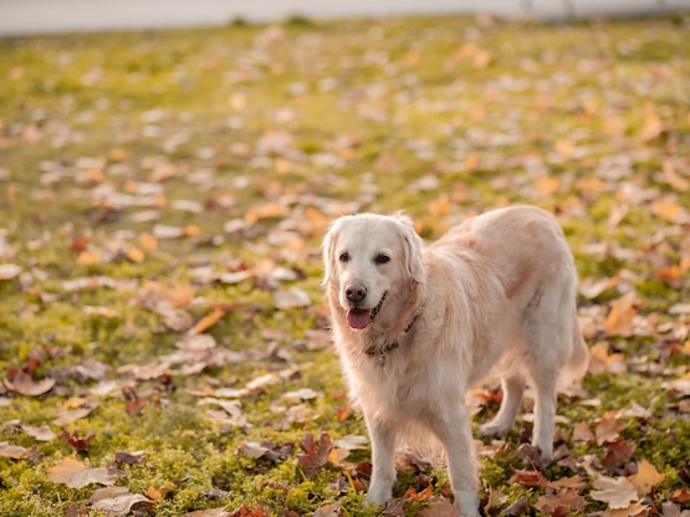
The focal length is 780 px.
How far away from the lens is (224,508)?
3751mm

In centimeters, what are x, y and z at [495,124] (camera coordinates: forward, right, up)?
(944, 182, 161)

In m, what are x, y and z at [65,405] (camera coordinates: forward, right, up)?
(4.63, -1.65, -0.87)

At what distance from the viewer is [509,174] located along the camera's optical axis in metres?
8.16

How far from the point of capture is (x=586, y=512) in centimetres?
385

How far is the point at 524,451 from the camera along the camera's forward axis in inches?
169

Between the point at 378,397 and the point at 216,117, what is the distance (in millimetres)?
7142

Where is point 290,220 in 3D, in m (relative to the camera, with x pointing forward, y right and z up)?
(7.36, -0.51, 0.36)

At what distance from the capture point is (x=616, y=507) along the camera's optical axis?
375 cm

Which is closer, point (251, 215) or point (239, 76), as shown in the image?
point (251, 215)

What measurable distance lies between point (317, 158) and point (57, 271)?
3.34 metres

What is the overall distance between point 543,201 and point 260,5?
38.9ft

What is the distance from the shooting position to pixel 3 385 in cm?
481

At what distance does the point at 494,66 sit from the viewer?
11464mm

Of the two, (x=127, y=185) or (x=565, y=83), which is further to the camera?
(x=565, y=83)

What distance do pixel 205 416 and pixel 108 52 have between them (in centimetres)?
973

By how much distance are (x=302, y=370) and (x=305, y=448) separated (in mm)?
1031

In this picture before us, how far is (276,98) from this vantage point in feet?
35.8

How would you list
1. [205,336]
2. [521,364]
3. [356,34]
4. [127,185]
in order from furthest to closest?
[356,34] > [127,185] > [205,336] > [521,364]

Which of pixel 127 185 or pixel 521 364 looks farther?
pixel 127 185

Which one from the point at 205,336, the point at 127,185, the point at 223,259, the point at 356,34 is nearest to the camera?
the point at 205,336

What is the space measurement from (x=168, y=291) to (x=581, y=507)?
348 cm

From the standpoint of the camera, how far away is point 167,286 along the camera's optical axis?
6175 mm
